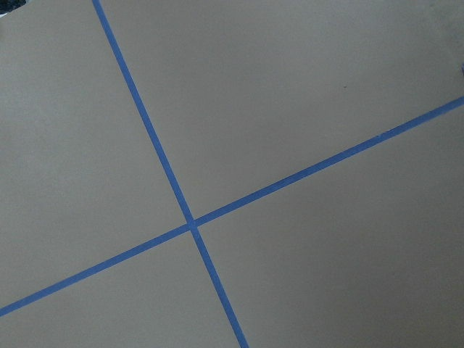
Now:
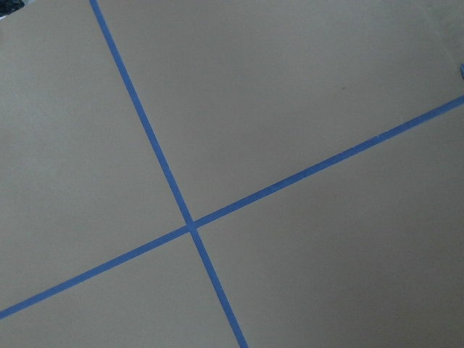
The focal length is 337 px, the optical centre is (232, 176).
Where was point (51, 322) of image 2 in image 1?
[51, 320]
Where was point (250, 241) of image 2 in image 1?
[250, 240]
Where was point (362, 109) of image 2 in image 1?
[363, 108]
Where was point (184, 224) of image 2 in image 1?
[185, 222]
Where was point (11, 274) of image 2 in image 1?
[12, 271]
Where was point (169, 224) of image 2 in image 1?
[169, 222]
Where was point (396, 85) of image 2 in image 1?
[398, 84]
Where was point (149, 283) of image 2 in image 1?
[149, 281]
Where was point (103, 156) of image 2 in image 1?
[104, 154]
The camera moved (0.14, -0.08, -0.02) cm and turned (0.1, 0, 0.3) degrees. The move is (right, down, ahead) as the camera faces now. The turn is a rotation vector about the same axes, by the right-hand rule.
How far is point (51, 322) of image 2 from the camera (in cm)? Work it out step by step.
Same point in image 1: (51, 320)
Lens distortion: small
Without the rotation = (51, 320) rotated by (-0.1, 0, -0.3) degrees = (52, 322)
Parallax in x = 52 - 51 = 1 px, too small to triangulate
Estimated depth ≈ 45.7 cm
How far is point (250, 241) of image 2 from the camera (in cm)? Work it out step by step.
Same point in image 1: (250, 240)
Lens distortion: small
Without the rotation = (250, 240) rotated by (-0.1, 0, -0.3) degrees = (250, 241)
Parallax in x = 250 - 250 = 0 px, too small to triangulate
Estimated depth ≈ 43.9 cm
